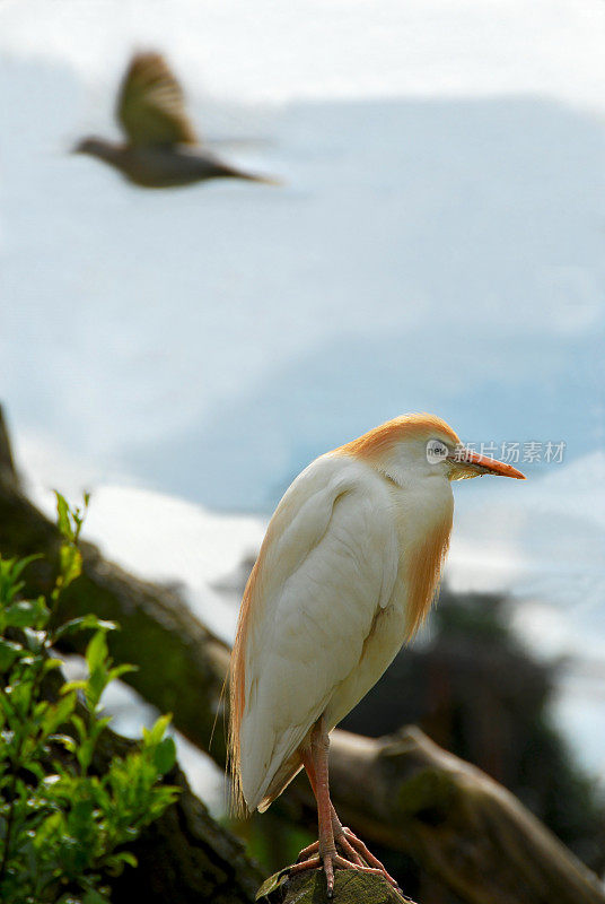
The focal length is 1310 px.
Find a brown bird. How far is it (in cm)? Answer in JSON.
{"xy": [157, 133], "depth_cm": 190.2}
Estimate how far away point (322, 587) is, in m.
1.072
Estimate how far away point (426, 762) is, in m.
1.395
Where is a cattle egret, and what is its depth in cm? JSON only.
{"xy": [338, 607], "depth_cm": 107.0}
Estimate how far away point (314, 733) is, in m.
1.106
